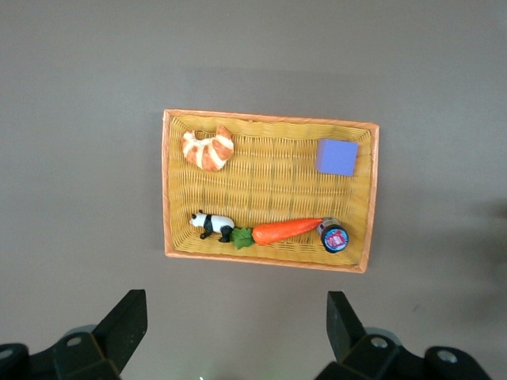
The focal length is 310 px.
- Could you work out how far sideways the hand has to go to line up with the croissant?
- 8.0 centimeters to the left, roughly.
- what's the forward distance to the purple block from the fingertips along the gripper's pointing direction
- 40.3 centimeters.
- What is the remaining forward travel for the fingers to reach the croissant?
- I'd say 43.0 centimeters.
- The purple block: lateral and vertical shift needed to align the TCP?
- The move is 15.7 centimeters to the right and 9.8 centimeters up.
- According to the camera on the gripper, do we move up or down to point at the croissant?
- Up.
